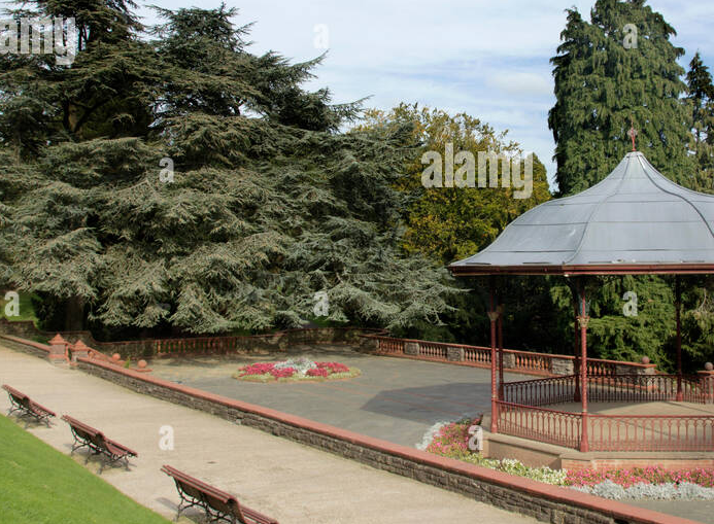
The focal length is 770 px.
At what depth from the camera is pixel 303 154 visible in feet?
126

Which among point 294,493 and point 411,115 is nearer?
point 294,493

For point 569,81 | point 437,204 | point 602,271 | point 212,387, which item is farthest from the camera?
point 437,204

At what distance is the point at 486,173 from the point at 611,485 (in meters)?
28.7

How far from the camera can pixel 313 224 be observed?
36.6 metres

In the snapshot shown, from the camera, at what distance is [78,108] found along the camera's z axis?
38.2 meters

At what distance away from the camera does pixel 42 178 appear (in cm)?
3392

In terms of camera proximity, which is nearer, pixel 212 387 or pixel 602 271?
pixel 602 271

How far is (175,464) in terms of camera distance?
1646 centimetres

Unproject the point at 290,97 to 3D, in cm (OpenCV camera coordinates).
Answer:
(-315, -803, 3773)

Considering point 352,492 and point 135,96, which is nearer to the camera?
point 352,492

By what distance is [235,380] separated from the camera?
28458 mm

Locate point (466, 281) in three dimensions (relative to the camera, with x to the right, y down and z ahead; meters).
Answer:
(5.97, 1.06, 41.26)

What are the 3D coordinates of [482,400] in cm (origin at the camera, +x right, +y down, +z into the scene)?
(372, 408, 2244)

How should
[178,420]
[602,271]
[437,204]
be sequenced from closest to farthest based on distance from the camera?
[602,271] < [178,420] < [437,204]

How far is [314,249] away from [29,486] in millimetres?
24140

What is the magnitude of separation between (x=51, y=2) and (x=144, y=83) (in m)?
5.10

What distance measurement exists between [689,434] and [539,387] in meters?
4.56

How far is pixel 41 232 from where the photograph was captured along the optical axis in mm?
33364

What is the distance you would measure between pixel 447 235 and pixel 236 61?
13485 mm

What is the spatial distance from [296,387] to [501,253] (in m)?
12.1

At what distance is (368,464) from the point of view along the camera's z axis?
15850 millimetres

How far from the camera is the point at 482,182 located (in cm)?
3975
